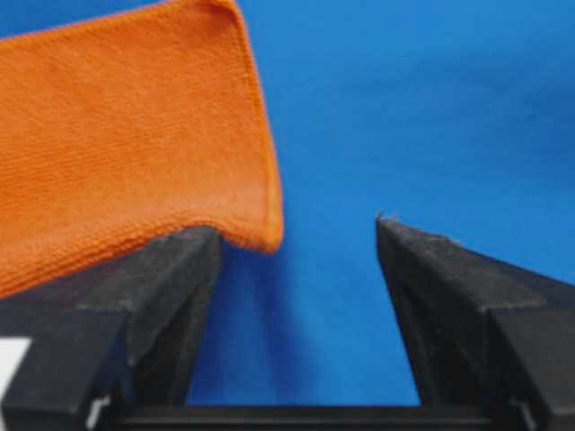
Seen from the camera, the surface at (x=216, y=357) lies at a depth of 20.9 cm.
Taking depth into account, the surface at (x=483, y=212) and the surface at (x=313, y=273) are 7.1 cm apart.
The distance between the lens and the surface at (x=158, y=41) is 23.0 cm.
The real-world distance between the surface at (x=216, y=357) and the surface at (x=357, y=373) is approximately 5.2 cm.
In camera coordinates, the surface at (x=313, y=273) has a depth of 21.8 cm.
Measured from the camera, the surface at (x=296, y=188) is 22.5 cm away.
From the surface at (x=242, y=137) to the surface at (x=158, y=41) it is 5.3 cm.
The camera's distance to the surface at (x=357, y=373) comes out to 21.0 cm.
